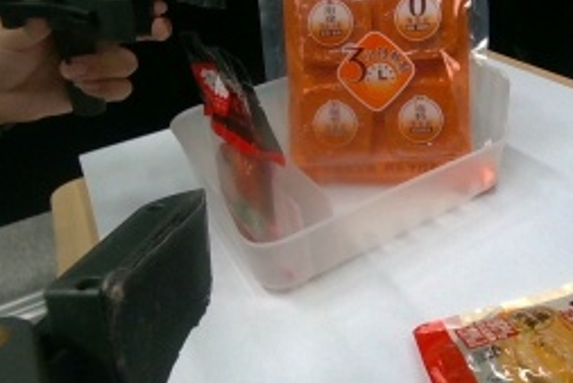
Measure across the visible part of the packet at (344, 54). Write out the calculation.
Real size ≈ 17.2 cm
Edges: (266, 54), (479, 54)
Apparent size = 479 - 266 = 213 px
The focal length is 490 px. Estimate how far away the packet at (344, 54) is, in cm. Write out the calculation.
Distance from the camera = focal length * real size / apparent size = 490 * 17.2 / 213 = 39.6 cm
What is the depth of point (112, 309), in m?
0.061
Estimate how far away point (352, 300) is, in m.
0.325
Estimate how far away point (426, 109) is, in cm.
38.9
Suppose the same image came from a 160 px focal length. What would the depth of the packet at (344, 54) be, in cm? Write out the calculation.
Distance from the camera = focal length * real size / apparent size = 160 * 17.2 / 213 = 12.9 cm
